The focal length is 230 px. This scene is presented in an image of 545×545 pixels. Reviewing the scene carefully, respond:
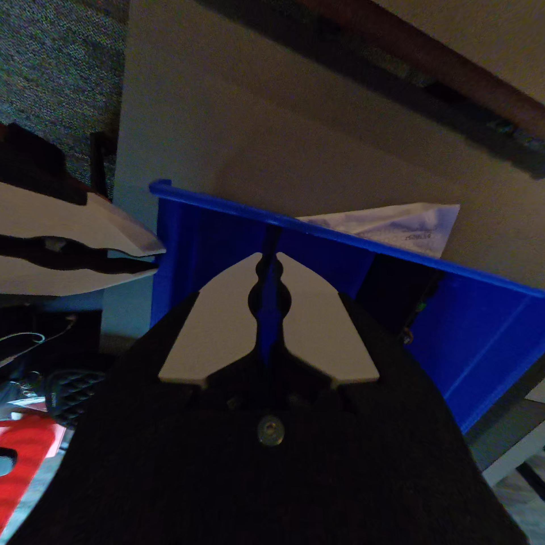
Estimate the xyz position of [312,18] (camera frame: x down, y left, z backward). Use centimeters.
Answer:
(-18.3, -2.9, -16.5)

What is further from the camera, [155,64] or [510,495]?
[510,495]

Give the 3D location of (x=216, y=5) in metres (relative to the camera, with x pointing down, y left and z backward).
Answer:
(-0.185, 0.039, -0.158)

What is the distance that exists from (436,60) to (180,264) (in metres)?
0.234

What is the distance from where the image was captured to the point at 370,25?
14.7 centimetres

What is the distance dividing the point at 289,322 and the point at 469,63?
209 mm

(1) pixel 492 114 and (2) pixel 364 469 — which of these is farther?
(1) pixel 492 114

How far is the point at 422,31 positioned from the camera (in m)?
0.141

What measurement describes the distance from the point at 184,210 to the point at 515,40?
0.796ft

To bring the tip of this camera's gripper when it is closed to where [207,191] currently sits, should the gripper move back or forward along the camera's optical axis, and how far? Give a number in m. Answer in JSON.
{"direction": "forward", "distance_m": 0.062}

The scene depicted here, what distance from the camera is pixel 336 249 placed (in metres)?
0.232

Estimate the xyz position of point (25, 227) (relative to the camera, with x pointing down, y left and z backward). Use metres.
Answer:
(-0.021, 0.117, -0.108)

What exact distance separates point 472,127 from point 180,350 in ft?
0.936

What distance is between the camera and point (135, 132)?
0.184 meters

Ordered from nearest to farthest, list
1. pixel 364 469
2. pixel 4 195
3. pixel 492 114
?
pixel 364 469
pixel 4 195
pixel 492 114

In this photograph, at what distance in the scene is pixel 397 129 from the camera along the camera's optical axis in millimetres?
198

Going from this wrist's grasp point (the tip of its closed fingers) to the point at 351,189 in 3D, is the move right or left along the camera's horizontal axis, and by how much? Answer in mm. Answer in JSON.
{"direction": "right", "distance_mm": 76}

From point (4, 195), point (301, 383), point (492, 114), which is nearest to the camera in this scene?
point (301, 383)

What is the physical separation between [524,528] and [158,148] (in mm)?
4225

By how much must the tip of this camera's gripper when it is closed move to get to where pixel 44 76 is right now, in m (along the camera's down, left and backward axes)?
(-0.565, 0.667, -0.528)

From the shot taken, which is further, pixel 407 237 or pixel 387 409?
pixel 407 237

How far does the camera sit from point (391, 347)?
72mm

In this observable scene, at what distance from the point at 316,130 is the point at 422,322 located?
0.759ft

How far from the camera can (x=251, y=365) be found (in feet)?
0.229

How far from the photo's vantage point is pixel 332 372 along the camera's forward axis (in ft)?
0.212

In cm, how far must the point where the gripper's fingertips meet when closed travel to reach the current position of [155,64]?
16.8

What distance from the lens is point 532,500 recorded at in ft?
6.610
